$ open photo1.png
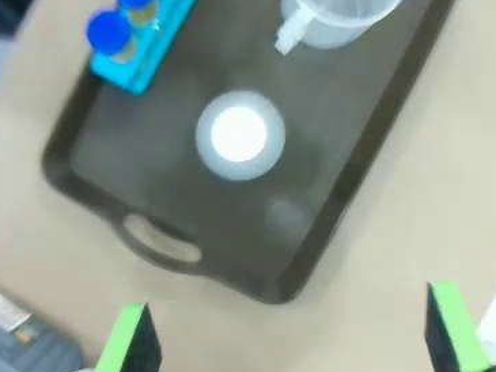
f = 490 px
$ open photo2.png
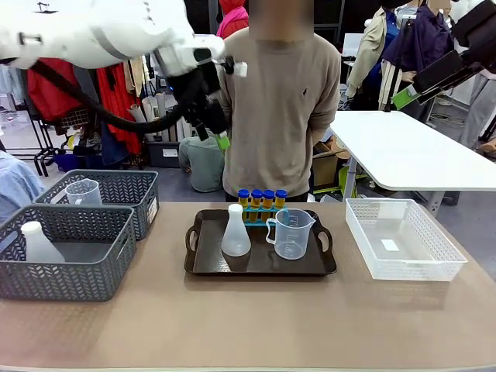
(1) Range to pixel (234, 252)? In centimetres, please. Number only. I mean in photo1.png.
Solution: 49.2
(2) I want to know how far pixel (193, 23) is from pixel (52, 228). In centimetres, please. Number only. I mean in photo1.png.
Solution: 25.8
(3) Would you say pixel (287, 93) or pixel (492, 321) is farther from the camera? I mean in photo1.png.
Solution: pixel (492, 321)
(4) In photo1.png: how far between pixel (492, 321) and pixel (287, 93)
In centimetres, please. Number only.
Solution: 46.5
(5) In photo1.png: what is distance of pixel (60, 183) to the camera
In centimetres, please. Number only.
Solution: 46.3
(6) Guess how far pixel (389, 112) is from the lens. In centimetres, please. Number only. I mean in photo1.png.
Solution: 46.0
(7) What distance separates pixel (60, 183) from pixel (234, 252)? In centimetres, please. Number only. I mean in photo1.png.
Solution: 18.7
